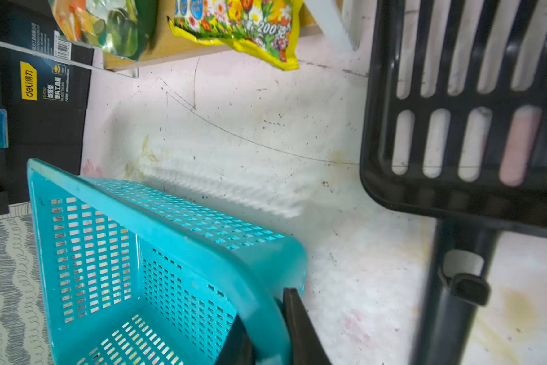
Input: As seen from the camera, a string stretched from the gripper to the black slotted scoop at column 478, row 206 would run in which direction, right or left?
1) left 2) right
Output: 2) right
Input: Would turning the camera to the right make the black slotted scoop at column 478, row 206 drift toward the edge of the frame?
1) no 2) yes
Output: 1) no
